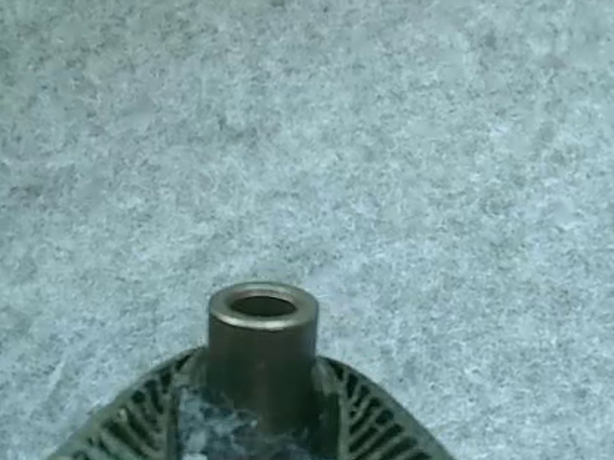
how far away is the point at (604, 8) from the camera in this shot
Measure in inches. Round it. 9 in.
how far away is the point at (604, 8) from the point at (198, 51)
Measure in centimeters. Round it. 14 cm.
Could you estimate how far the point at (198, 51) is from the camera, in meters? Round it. 0.24 m.
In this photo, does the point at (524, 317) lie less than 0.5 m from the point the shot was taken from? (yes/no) Yes.
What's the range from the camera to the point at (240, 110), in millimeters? 233 mm.
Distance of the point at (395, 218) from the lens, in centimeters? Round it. 22 cm.
